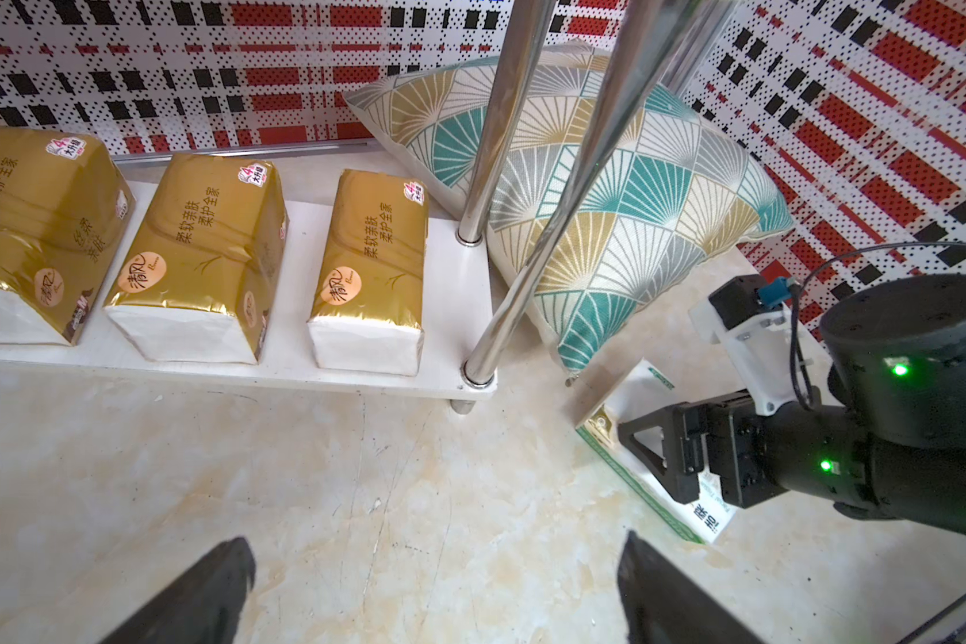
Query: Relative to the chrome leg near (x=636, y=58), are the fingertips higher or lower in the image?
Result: lower
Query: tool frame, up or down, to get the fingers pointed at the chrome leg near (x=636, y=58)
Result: up
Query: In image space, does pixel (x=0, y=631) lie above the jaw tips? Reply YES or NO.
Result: NO
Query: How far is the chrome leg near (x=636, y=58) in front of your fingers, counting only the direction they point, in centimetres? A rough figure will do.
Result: 10
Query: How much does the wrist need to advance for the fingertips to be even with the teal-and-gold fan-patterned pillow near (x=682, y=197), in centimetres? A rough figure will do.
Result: 34
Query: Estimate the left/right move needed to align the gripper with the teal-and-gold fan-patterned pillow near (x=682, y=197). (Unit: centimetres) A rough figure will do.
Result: right by 25
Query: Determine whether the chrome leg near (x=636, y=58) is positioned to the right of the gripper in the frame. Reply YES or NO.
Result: YES
